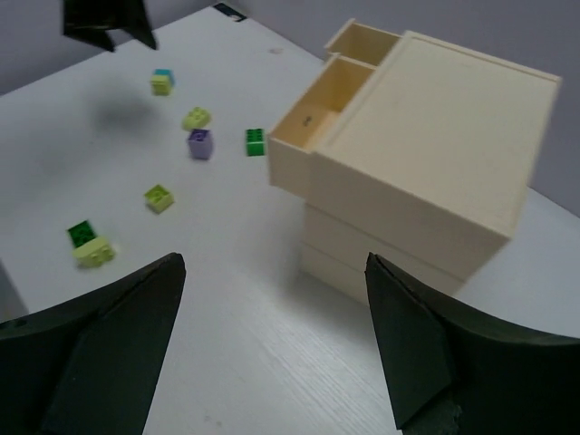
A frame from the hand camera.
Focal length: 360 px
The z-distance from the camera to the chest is 30.4 centimeters.
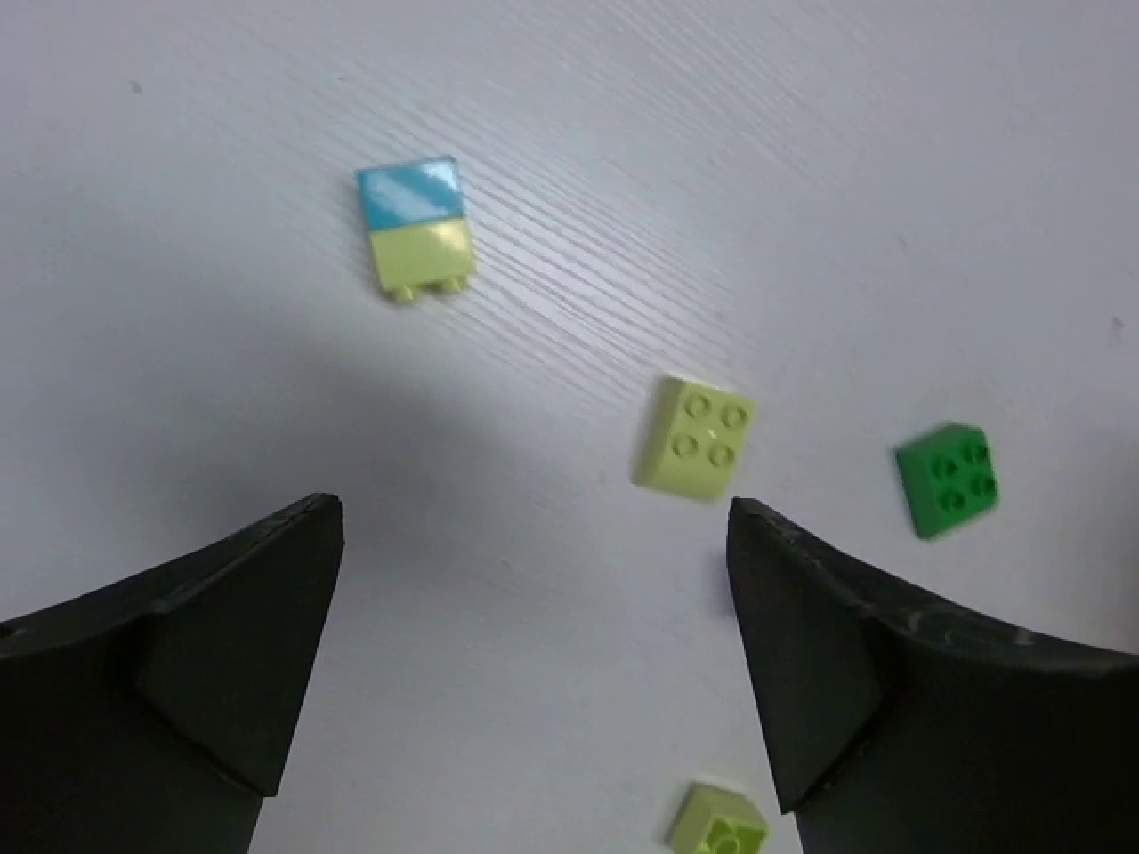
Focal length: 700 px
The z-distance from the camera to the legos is 27.2 centimeters.
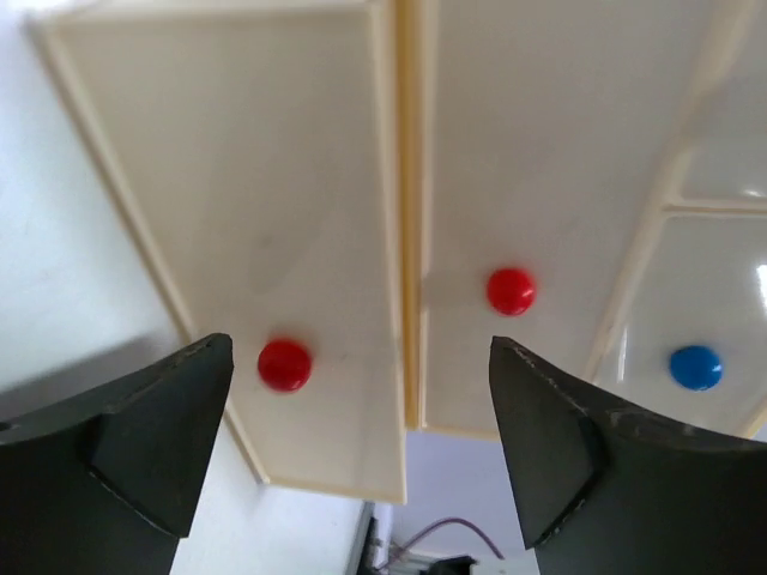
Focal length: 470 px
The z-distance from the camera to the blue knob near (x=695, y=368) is 19.4 centimeters.
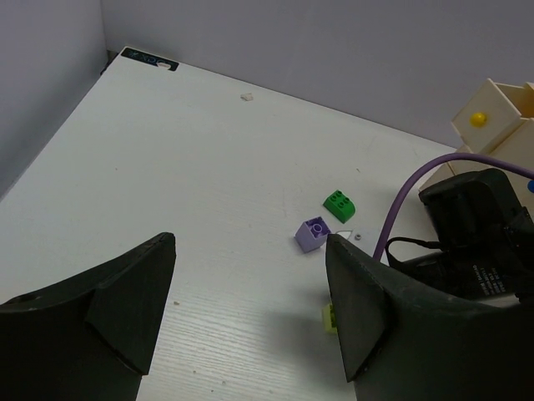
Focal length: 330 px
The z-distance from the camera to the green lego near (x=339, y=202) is 53.1 centimeters.
